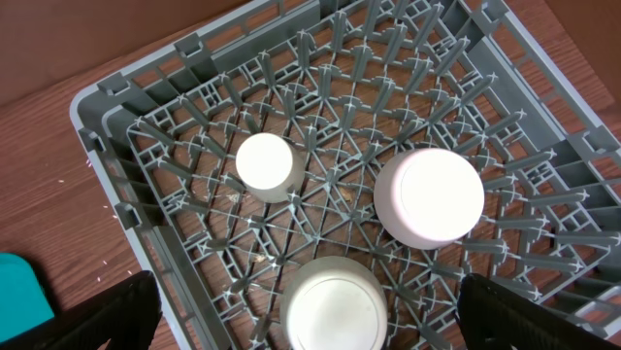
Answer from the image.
Prompt: Depth to the surface at (x=550, y=305), please.
Response: The surface at (x=550, y=305) sits about 0.382 m away.

Prompt: Depth reading at the surface at (x=347, y=273)?
Response: That's 0.311 m.

Prompt: Which is at less depth: the surface at (x=184, y=281) or the surface at (x=407, y=113)?
Response: It's the surface at (x=184, y=281).

Prompt: please estimate depth for the surface at (x=192, y=180)
Response: Roughly 0.424 m from the viewpoint.

